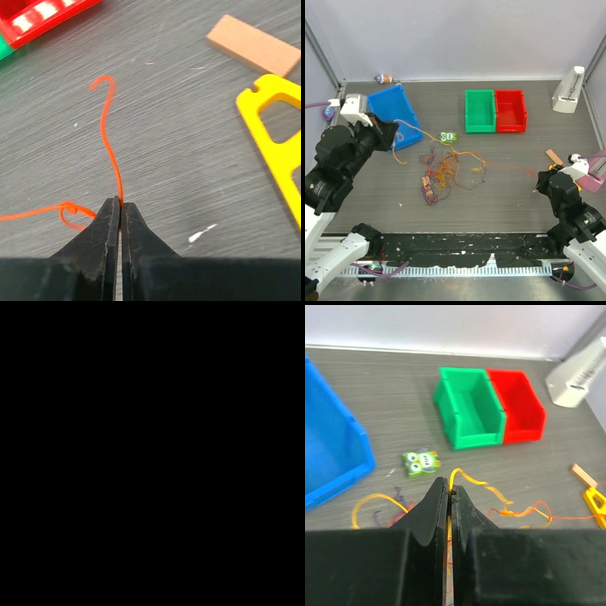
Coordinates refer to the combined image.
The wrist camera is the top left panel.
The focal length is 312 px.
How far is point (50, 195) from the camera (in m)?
0.32
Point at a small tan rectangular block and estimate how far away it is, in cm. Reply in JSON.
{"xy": [255, 45], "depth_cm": 25.0}
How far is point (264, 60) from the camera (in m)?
0.24
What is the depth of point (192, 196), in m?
0.26
